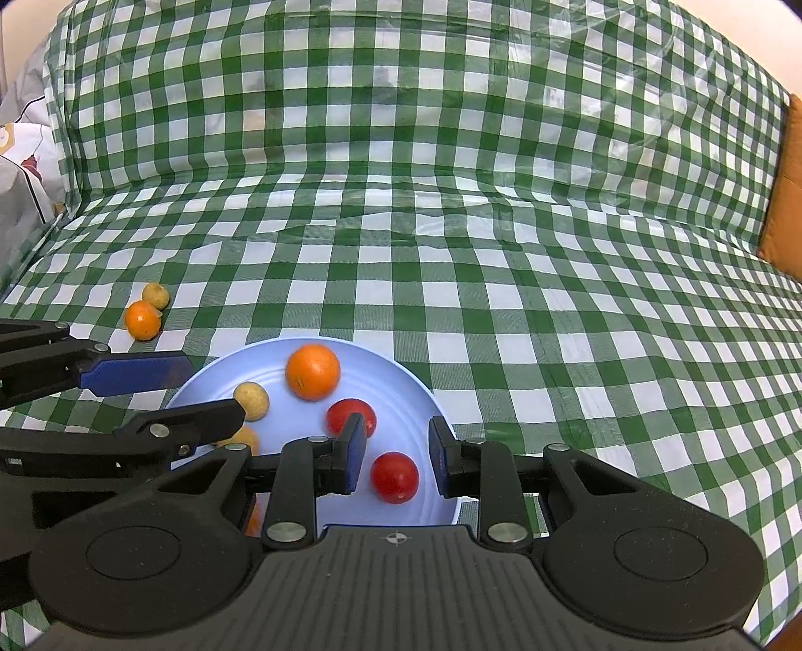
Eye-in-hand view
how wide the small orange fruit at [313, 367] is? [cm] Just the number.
3.7
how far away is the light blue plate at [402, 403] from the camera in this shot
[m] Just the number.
0.259
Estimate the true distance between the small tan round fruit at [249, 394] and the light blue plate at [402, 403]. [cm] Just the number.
10.6
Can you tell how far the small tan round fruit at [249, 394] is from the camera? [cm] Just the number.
23.8
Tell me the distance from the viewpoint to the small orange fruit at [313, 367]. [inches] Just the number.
9.6
